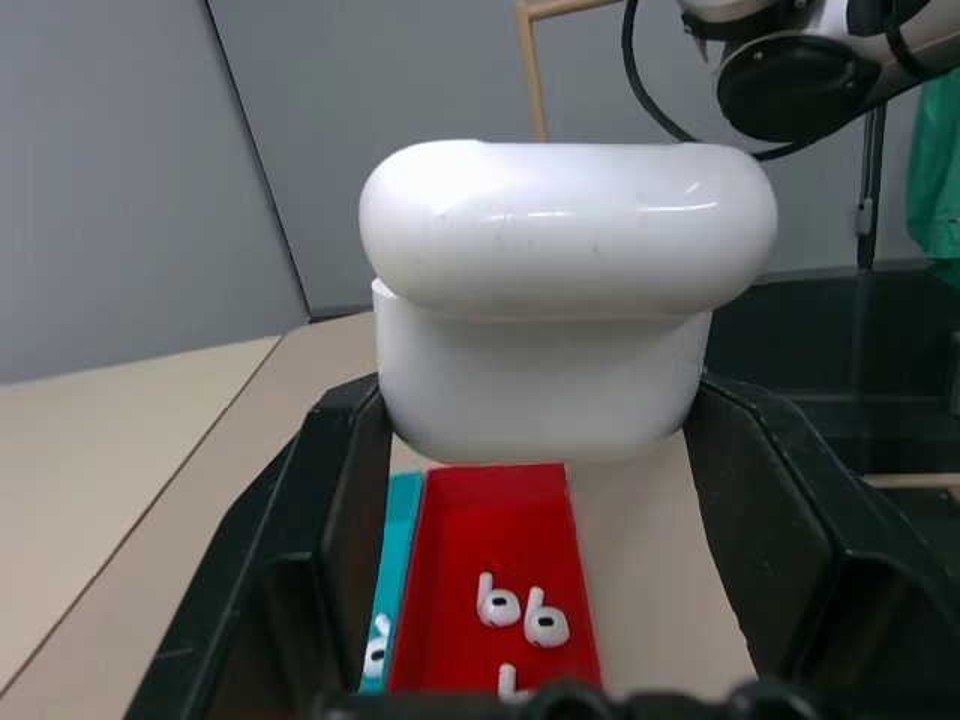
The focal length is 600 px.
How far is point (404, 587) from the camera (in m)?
0.244
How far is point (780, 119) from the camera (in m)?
0.302
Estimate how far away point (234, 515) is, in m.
0.064
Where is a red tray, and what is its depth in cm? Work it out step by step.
Location: (452, 648)
Edges: (408, 581), (582, 576)
Apparent size = √((582 − 408)² + (581 − 576)²) = 174 px
True size ≈ 7.7 cm
Depth = focal length × true size ÷ apparent size = 600 × 7.7 ÷ 174 = 26.6 cm
